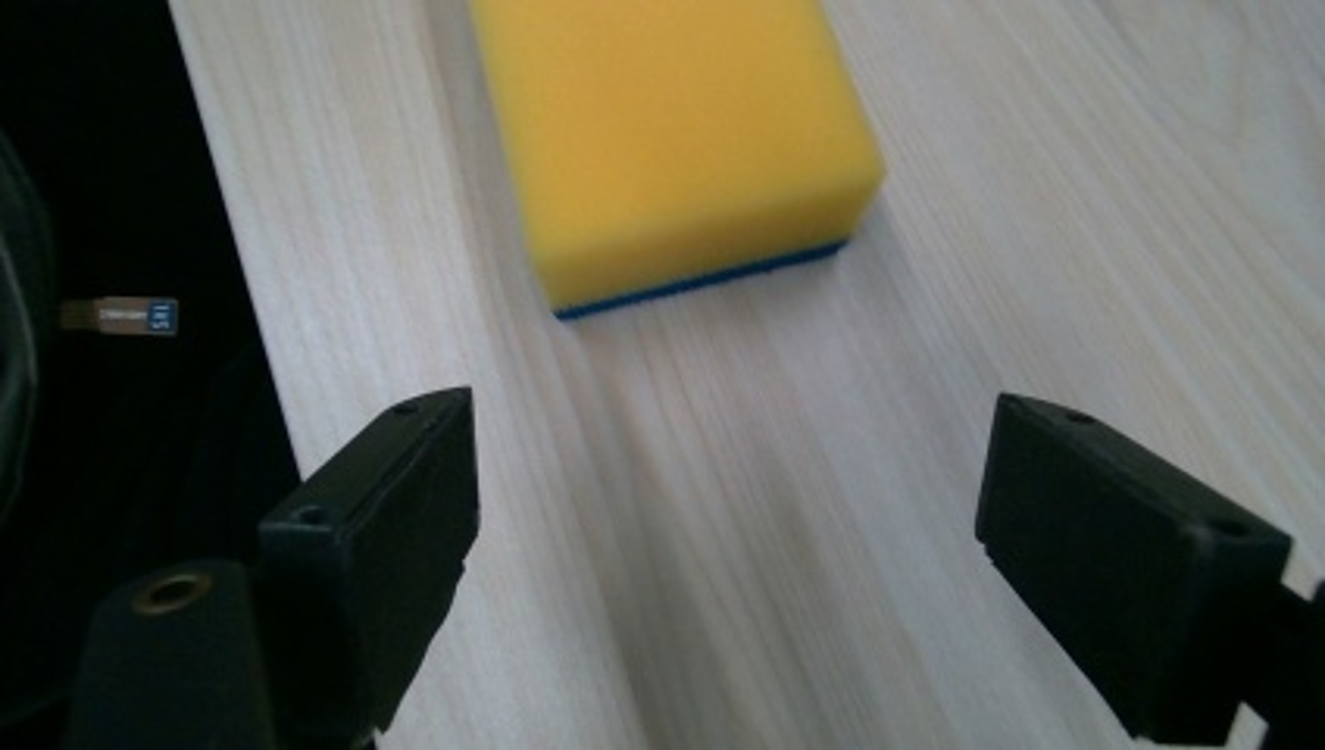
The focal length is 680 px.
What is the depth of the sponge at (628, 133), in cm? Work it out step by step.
Real size ~ 6.8 cm
Endpoints: (507, 163), (847, 80)
Apparent size = sqrt((847 - 507)**2 + (163 - 80)**2) = 350 px
Distance from the camera = focal length * real size / apparent size = 680 * 6.8 / 350 = 13.2 cm
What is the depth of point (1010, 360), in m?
0.155
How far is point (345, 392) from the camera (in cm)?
15.2
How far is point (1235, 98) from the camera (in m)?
0.171
